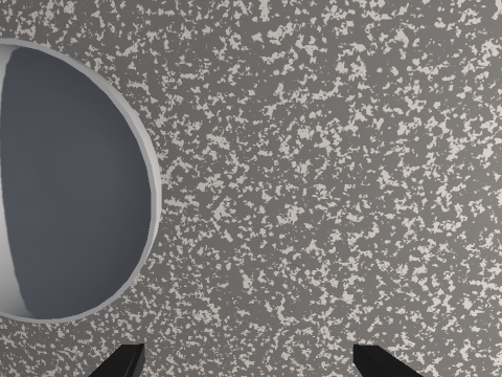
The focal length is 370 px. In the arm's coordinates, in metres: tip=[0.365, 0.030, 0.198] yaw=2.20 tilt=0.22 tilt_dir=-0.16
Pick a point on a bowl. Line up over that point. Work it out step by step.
Bowl: at (25, 179)
Going straight down, the gripper lands at: (263, 206)
Error right in the image ≈ -0.181 m
Error up in the image ≈ 0.016 m
Image right, in the arm's axes = (cos(yaw), sin(yaw)) = (cos(2.20), sin(2.20)) = (-0.589, 0.808)
Image up, in the arm's axes = (-sin(yaw), cos(yaw)) = (-0.808, -0.589)
Move = error right × image right + error up × image up = -0.181 × (-0.589, 0.808) + 0.016 × (-0.808, -0.589) = (0.094, -0.156) m
New position = tip + move = (0.365, 0.030) + (0.094, -0.156) = (0.459, -0.126) m
Length of the move = √(0.094² + (-0.156)²) = 0.182 m
Already lined up (within 0.02 m)? 0.182 ≥ 0.02, so no
